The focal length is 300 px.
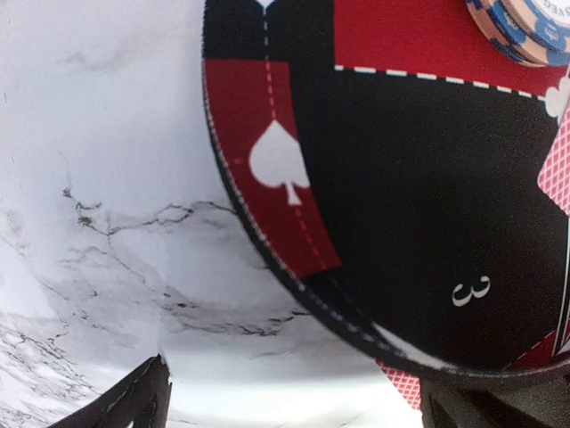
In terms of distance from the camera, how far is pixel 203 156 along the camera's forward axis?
69mm

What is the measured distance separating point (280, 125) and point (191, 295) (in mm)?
54

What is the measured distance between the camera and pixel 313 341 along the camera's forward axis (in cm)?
8.9

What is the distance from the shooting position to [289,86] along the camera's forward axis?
0.200ft

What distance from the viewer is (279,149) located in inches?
2.59

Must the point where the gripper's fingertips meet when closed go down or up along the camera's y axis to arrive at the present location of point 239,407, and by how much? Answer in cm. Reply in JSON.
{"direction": "down", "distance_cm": 2.1}

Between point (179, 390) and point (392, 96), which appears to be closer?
point (392, 96)

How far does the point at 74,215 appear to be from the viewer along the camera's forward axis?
75 millimetres

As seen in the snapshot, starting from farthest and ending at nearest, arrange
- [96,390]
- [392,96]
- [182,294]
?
[96,390] → [182,294] → [392,96]

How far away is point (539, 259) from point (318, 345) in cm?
7.9

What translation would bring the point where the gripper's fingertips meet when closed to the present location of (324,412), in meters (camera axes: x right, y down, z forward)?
(0.013, 0.023, 0.010)

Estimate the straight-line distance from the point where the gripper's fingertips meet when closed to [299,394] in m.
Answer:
0.013

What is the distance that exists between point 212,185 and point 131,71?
36mm

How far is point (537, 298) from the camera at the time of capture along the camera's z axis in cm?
8.1

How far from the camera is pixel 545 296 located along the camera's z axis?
0.081 meters

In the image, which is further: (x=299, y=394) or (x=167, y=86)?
(x=299, y=394)

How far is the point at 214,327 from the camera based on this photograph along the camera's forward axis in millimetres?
87

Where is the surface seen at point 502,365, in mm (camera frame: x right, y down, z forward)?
(87, 59, 92)

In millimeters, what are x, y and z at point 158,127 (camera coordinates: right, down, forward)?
(-32, -23, 67)

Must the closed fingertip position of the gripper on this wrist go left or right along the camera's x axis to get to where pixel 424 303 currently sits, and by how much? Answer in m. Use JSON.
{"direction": "right", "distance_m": 0.038}

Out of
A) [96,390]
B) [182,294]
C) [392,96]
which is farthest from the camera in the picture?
[96,390]

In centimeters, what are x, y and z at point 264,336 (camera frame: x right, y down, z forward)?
(-0.8, 3.6, 8.8)

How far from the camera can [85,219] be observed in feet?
0.248

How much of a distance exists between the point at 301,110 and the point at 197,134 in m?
0.025

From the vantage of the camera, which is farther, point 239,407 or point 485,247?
point 239,407
